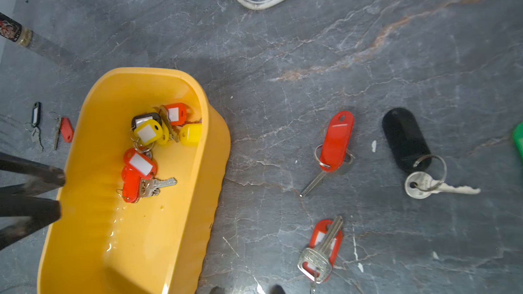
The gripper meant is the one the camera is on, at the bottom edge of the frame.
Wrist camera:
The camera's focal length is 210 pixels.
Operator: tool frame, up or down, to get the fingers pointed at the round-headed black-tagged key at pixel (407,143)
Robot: up
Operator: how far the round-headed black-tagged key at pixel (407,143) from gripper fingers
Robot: 15.2cm
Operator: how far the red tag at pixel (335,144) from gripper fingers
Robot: 12.4cm
